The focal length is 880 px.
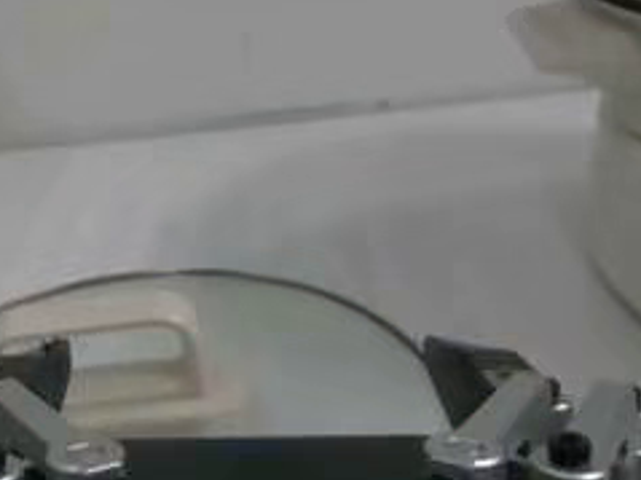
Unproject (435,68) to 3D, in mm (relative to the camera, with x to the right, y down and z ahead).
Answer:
(89, -137, 707)

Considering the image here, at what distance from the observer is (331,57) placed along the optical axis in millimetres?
698

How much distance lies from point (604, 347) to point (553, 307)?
0.123ft

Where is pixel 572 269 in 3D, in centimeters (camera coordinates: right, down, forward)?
(12.7, 1.4, 47.7)

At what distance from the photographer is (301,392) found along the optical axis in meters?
0.40

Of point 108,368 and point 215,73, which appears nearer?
point 108,368

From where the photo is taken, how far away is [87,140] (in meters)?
0.71

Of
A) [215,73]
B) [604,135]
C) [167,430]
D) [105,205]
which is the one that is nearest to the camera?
[167,430]

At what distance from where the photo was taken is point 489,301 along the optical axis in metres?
0.46

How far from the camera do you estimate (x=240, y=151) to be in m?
0.66

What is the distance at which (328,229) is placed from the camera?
0.54m

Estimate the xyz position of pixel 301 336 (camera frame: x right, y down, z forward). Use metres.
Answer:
(-0.011, 0.045, 0.431)

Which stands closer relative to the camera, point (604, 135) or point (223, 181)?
point (604, 135)

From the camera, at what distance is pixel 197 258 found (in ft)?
1.69

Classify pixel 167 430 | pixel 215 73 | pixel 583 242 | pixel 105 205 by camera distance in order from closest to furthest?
1. pixel 167 430
2. pixel 583 242
3. pixel 105 205
4. pixel 215 73

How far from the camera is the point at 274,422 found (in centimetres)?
37.9

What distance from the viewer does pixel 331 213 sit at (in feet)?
1.84

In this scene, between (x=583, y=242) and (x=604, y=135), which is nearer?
(x=604, y=135)

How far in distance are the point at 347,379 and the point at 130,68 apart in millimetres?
387

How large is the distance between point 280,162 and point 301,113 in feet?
0.30

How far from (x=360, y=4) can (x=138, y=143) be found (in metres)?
0.21

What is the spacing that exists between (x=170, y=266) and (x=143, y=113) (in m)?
0.24

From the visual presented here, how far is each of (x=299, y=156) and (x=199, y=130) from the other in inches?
4.31
